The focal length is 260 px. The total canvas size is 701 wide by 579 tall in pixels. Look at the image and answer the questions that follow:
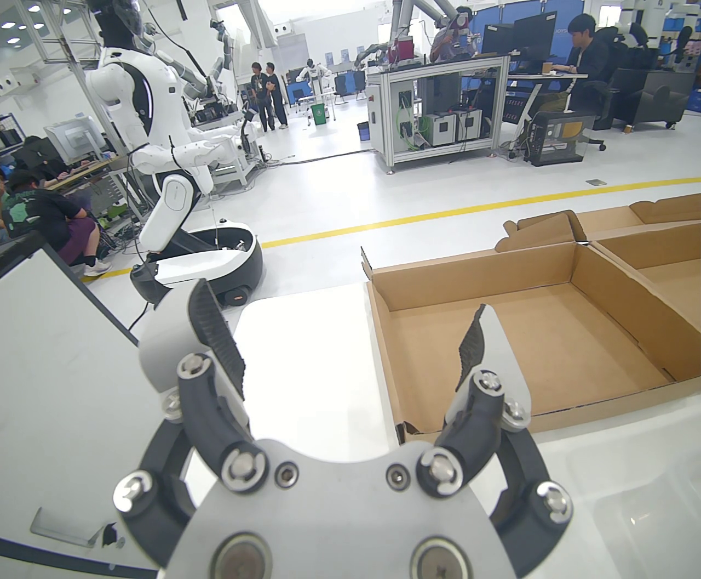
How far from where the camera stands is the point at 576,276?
0.379 meters

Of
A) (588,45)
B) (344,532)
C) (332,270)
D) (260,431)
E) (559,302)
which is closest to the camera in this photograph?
(344,532)

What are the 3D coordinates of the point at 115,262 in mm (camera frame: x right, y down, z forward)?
(-2186, -291, 2431)

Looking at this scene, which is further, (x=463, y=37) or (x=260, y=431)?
(x=463, y=37)

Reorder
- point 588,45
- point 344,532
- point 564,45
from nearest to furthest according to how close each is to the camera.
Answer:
1. point 344,532
2. point 588,45
3. point 564,45

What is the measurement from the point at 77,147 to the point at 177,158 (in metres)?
3.210

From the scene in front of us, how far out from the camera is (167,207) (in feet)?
4.296

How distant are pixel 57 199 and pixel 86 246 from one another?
1.386 feet

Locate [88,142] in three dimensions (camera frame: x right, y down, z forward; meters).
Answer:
(-3.083, -1.823, 2.927)

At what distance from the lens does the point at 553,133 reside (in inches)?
90.99

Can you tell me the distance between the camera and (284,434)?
303 mm

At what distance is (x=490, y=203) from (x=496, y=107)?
4.474ft

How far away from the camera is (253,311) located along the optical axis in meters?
0.475

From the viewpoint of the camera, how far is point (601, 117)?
8.237ft

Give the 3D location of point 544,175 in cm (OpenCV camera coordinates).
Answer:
(183.2, -106.8, 227.5)

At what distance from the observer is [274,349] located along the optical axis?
404 mm

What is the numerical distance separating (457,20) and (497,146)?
1.278m

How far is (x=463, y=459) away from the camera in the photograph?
62 millimetres

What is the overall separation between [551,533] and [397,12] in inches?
151.29

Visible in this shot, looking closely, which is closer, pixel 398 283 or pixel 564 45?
pixel 398 283

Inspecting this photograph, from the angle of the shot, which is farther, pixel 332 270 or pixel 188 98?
pixel 188 98

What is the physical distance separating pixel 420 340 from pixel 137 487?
343 mm

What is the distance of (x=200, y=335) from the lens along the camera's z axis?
0.283 ft
